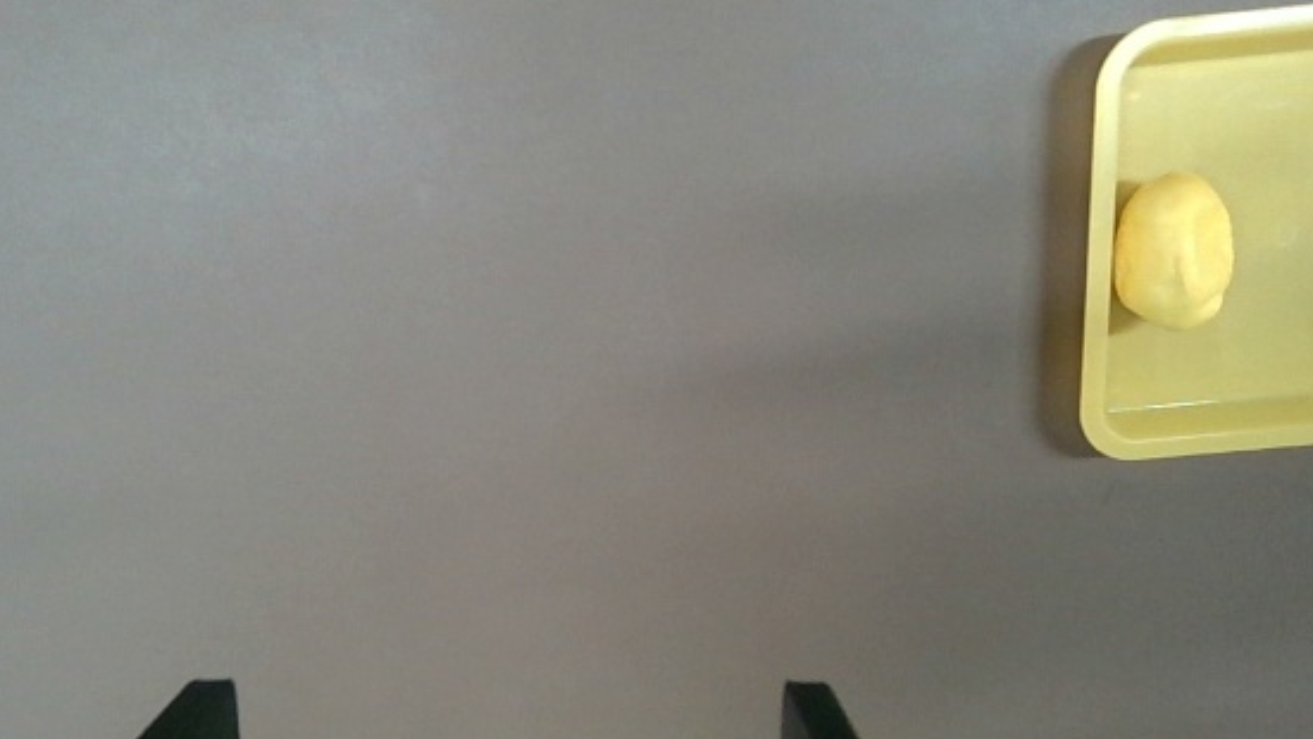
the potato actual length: 9.0 cm
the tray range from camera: 58.4 cm
